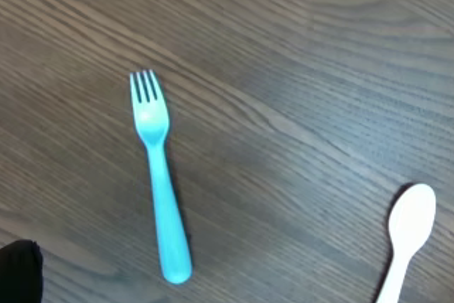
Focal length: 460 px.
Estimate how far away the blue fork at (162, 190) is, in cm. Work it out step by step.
True size ≈ 15.9 cm
Edges: (144, 71), (177, 283)
Size in pixels = √((177 − 144)² + (283 − 71)²) = 215 px
Distance from the camera = focal length × true size ÷ size in pixels = 460 × 15.9 ÷ 215 = 34.0 cm
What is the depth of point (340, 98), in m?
0.359
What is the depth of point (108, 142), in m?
0.349
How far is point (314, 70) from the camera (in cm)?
36.0
